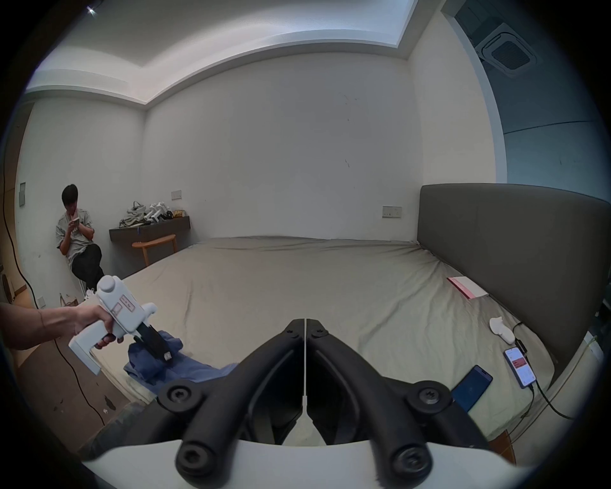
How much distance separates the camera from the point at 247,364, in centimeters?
6.2 centimeters
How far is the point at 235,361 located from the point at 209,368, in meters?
0.071 meters
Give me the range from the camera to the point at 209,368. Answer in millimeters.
329 millimeters
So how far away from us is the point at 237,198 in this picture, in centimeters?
154.6 centimeters
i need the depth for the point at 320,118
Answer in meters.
1.270 meters
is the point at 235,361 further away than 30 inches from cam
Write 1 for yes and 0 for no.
0
